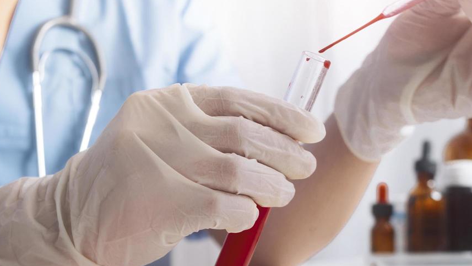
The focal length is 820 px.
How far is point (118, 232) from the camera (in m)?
0.439
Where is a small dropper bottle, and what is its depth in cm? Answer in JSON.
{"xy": [426, 208], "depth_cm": 81.8}
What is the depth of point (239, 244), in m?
0.435
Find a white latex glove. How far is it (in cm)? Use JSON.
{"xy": [149, 186], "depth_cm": 43.1}
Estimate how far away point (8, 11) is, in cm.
72.9
